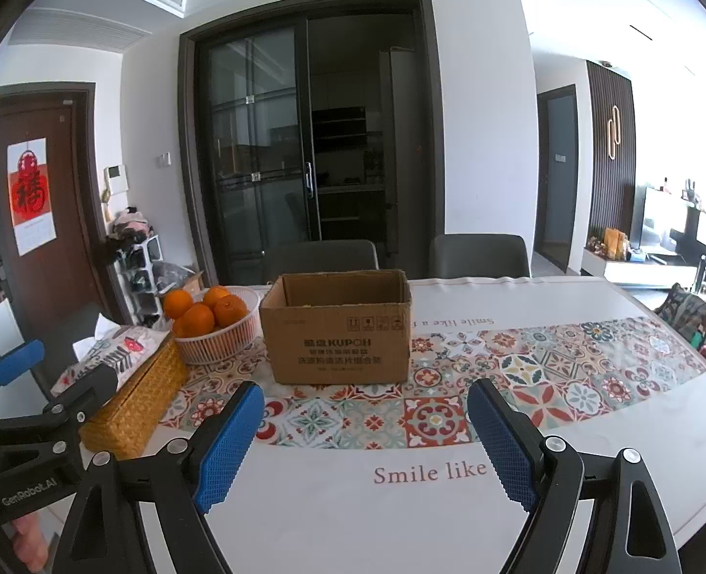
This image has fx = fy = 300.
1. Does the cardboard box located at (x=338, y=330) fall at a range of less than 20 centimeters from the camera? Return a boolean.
False
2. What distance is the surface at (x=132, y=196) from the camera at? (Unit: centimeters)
164.9 centimeters.
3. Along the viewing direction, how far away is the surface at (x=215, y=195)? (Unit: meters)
1.745 meters.
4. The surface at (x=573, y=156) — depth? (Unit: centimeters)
226.1 centimeters.
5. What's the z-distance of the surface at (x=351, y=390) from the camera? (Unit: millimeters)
479 millimeters.
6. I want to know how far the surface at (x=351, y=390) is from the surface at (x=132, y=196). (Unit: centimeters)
214.4 centimeters.
